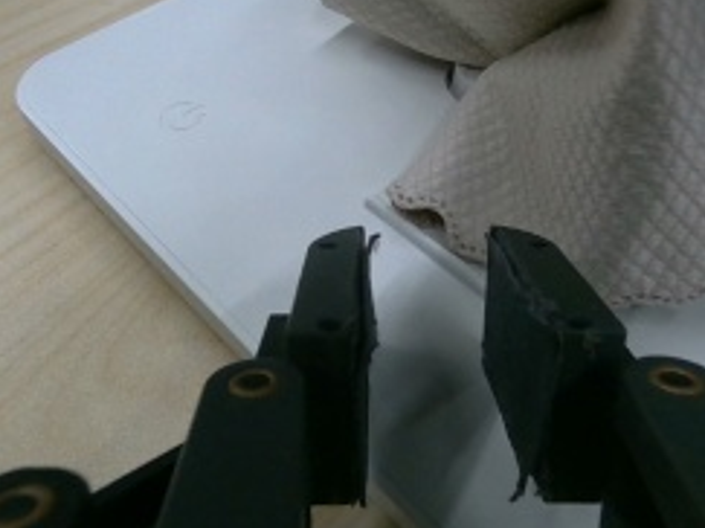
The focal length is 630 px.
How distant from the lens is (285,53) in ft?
0.522

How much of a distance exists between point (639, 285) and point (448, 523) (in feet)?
0.148

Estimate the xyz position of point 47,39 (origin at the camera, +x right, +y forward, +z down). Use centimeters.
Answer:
(-9.0, 18.7, -6.7)

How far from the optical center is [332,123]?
145 mm

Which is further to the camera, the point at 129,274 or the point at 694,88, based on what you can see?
the point at 129,274

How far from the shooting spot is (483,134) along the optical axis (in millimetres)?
111

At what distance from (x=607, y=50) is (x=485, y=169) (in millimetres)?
29

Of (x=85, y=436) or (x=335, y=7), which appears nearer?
(x=85, y=436)

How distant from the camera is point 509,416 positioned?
0.278 ft

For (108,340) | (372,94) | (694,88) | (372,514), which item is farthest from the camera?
(372,94)

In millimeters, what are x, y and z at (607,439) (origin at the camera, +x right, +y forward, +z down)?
(29, 71, 20)

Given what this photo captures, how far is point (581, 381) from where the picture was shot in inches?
2.73

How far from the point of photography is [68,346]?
12.7cm

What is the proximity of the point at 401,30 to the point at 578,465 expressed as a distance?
109mm

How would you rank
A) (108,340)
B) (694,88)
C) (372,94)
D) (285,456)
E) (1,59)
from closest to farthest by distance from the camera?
1. (285,456)
2. (694,88)
3. (108,340)
4. (372,94)
5. (1,59)

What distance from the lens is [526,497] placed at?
8.4 centimetres

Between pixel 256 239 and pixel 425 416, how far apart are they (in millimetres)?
52

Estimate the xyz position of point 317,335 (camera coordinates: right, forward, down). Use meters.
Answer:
(-0.004, 0.071, 0.008)

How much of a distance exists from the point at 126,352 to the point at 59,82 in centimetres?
7.2

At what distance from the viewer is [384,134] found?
0.139 metres

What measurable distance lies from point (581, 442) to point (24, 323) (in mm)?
109

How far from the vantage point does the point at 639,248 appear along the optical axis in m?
0.091

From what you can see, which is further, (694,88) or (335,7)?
(335,7)
